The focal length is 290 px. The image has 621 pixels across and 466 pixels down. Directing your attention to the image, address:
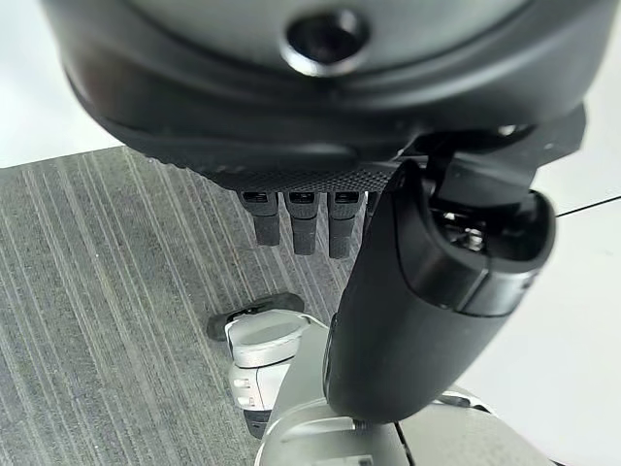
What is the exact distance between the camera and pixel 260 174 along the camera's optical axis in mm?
93

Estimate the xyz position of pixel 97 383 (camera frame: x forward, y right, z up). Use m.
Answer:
(0.491, -0.378, -0.232)

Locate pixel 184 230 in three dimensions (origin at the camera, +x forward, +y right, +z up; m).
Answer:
(0.539, -0.254, 0.026)

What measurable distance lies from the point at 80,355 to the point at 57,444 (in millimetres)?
140

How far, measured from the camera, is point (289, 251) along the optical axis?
58.8cm

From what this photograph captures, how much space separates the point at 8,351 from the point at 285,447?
1.964ft

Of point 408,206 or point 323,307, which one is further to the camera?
point 323,307

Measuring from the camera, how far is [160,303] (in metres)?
0.52

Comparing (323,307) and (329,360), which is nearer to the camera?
(329,360)

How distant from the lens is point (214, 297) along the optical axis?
0.54m

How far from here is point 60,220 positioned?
0.49m

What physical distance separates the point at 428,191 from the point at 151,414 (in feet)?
2.04

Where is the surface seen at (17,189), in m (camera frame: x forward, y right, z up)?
(0.478, -0.502, 0.090)

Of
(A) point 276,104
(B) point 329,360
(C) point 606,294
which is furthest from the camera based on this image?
(C) point 606,294

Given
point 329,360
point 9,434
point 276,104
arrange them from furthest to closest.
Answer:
point 9,434, point 329,360, point 276,104

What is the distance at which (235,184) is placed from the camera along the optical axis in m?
0.10

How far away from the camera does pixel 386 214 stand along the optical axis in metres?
0.07

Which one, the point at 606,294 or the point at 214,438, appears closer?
the point at 606,294

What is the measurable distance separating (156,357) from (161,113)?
1.897 feet

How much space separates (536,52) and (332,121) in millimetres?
30

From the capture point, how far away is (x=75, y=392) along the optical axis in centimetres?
48.1

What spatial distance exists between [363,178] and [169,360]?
557mm

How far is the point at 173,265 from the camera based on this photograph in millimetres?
530
